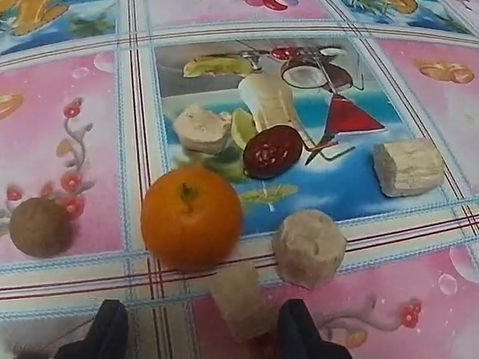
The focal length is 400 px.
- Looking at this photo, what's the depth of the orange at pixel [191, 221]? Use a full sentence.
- From the lens, the orange at pixel [191, 221] is about 4.8in away.
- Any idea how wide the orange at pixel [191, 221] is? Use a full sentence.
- The orange at pixel [191, 221] is roughly 1.3in across.
